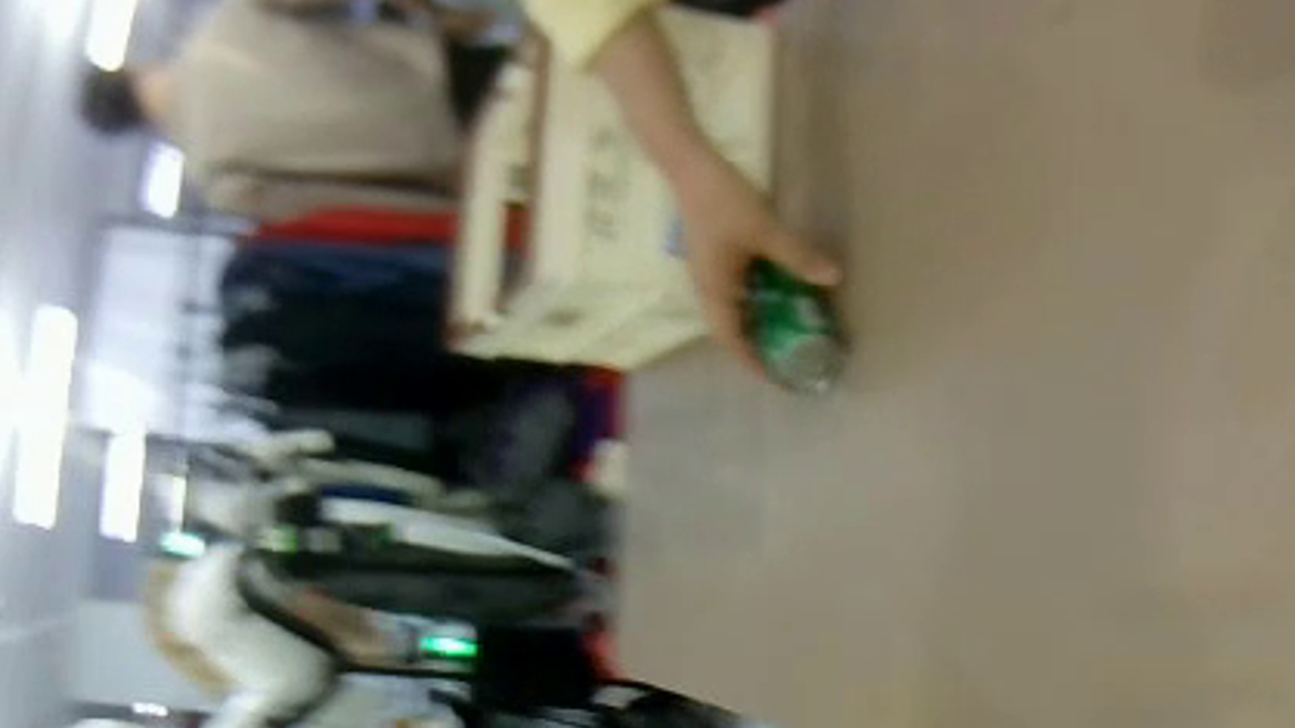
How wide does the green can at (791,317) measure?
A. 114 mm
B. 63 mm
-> B
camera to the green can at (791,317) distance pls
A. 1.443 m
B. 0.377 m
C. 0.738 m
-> C
